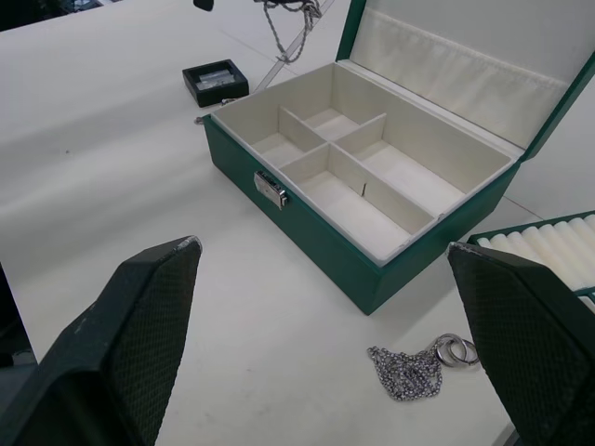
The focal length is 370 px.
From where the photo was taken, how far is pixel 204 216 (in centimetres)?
32.3

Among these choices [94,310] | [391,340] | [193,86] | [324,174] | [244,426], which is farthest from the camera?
[193,86]

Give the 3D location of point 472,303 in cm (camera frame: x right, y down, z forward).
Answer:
(4.5, 2.1, 9.2)

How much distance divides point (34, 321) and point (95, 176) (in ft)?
0.503

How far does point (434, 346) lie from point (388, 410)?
5.3cm

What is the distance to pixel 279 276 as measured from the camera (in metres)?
0.282

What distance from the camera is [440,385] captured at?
0.221 m

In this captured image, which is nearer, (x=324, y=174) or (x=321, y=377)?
(x=321, y=377)

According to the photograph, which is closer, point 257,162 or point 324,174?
point 257,162

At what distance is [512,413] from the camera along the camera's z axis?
0.246ft

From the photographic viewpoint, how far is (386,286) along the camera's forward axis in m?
0.240

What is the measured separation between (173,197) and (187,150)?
0.068m

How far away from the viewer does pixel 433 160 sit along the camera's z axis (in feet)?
1.142

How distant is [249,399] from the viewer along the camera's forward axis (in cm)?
22.2

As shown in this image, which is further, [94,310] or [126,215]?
[126,215]

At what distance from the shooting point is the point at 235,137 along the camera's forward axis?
0.993ft

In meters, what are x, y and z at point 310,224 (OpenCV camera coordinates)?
(0.010, 0.002, 0.262)

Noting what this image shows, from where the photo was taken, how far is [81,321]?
61 mm

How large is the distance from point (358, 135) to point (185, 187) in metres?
0.174

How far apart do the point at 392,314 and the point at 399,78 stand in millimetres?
237

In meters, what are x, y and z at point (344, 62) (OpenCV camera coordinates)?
(0.052, -0.174, 0.395)

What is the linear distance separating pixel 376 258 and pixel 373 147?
186 mm

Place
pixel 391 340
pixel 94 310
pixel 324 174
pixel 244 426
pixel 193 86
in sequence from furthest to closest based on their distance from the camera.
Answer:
pixel 193 86 → pixel 324 174 → pixel 391 340 → pixel 244 426 → pixel 94 310
